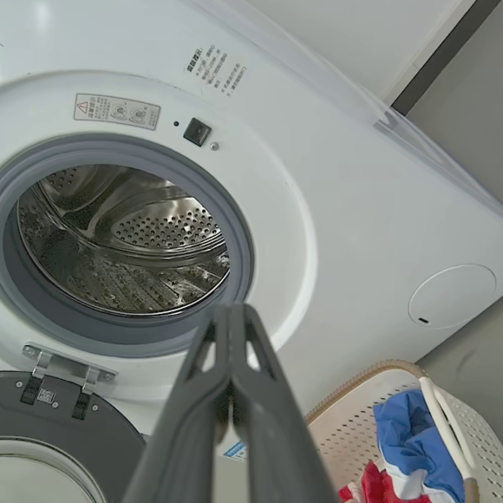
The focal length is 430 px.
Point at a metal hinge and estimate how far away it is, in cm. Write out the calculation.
Pixel: (55, 369)
Opposite edges: (53, 407), (70, 357)
Span in the image = √((70 − 53)² + (407 − 357)²) = 53 px
Actual span ≈ 7.6 cm
Depth = focal length × actual span ÷ span in the image = 430 × 7.6 ÷ 53 = 61.7 cm
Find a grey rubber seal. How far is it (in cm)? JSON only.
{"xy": [98, 332], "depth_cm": 64.9}
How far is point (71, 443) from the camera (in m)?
0.592
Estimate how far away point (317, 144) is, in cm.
42.3
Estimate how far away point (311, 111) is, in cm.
40.2
